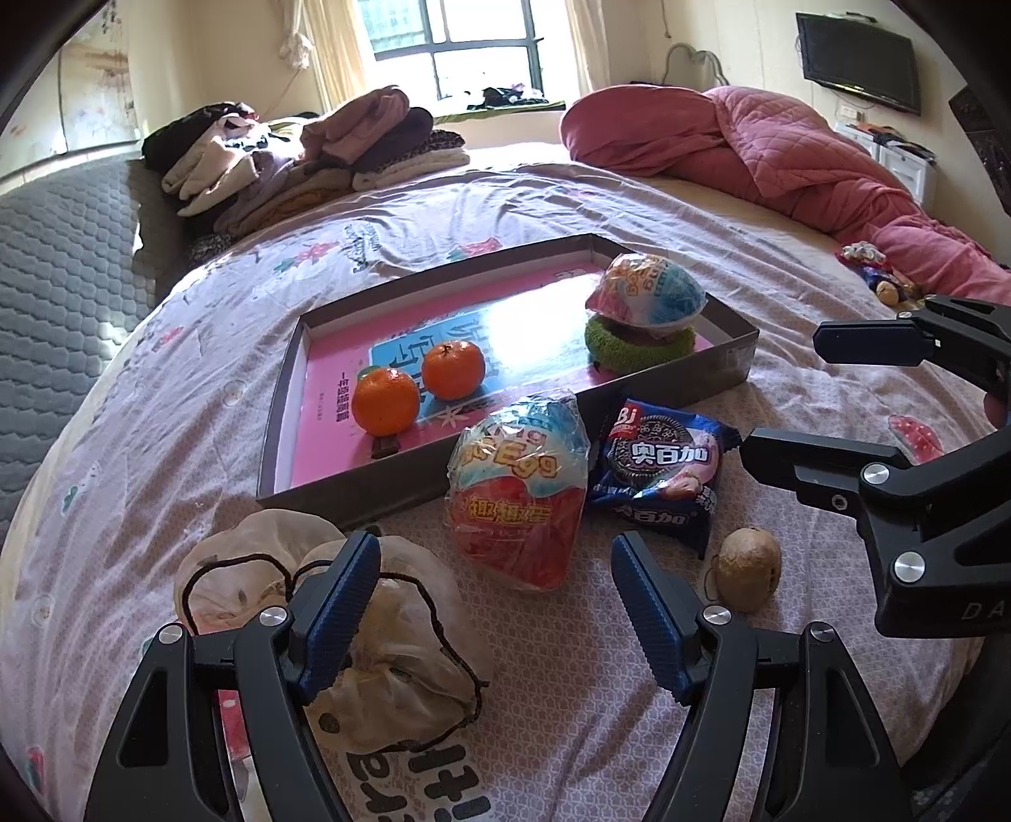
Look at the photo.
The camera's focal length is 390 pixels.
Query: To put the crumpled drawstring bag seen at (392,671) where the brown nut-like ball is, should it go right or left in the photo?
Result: right
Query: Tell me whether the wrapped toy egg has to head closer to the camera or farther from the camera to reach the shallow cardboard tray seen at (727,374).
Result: farther
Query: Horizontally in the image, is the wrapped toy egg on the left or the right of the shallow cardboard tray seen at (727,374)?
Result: left
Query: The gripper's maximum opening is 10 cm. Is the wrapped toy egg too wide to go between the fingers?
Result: no
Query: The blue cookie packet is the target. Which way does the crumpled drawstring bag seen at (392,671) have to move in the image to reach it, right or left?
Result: right
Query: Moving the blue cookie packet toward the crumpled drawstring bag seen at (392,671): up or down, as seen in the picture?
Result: down
